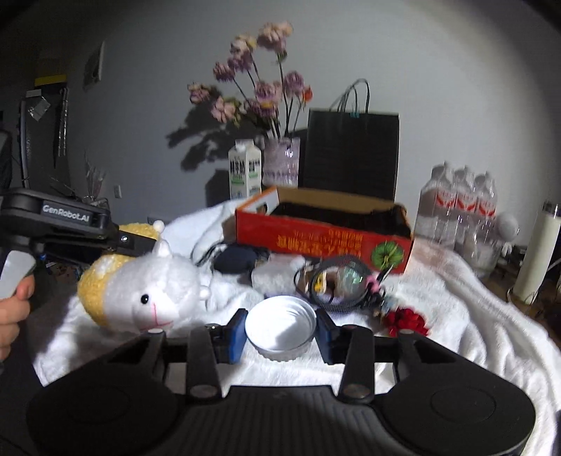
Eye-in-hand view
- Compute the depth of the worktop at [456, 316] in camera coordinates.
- Roughly 0.312 m
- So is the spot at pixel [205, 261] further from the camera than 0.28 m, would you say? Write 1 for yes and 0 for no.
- 1
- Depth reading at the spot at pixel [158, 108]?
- Roughly 1.022 m
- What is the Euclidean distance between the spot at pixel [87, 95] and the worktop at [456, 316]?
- Roughly 2.460 m
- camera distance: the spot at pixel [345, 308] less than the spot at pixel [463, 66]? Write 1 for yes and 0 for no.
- 1
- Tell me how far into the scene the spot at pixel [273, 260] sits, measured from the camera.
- Roughly 0.405 m
